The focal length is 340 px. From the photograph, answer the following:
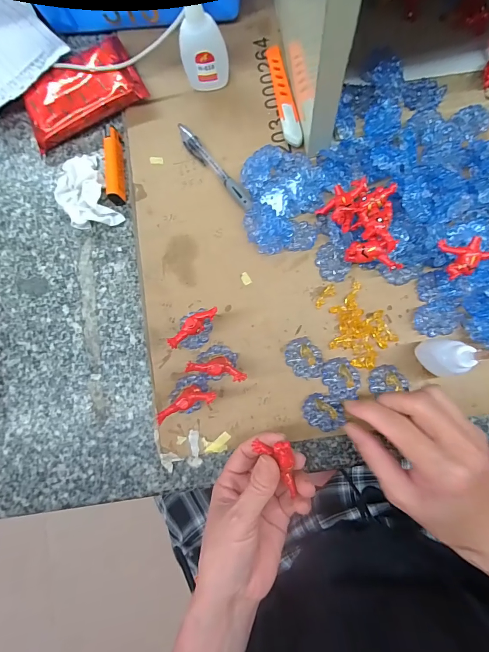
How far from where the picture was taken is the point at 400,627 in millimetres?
251

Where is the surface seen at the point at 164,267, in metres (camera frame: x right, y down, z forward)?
(-0.081, -0.059, 0.341)

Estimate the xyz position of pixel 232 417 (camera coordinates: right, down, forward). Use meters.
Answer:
(-0.011, 0.085, 0.315)

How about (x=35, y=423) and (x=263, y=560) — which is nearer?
(x=263, y=560)

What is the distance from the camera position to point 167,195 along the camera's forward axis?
35.4 cm

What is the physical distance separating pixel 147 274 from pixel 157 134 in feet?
0.52

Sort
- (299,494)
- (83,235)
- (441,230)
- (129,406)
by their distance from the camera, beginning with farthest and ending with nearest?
(83,235)
(129,406)
(441,230)
(299,494)

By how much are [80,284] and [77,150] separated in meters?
0.15

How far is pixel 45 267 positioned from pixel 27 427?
16.7cm

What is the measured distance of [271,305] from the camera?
32.6cm

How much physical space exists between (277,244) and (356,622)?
325mm

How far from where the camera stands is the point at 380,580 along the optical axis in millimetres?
313

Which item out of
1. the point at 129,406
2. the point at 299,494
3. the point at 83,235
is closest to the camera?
the point at 299,494

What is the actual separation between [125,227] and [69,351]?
0.470 ft

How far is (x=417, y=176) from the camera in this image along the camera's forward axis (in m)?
0.30

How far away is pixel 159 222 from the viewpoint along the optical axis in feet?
1.14

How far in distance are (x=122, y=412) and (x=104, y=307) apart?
0.11 meters

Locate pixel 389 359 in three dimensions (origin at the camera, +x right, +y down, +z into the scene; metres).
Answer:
(0.132, 0.031, 0.308)

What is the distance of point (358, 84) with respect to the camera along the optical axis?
326 millimetres

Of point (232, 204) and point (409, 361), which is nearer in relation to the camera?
point (409, 361)

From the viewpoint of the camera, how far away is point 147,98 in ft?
1.20

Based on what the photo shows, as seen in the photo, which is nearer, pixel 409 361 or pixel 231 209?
pixel 409 361

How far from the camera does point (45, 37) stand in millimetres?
387
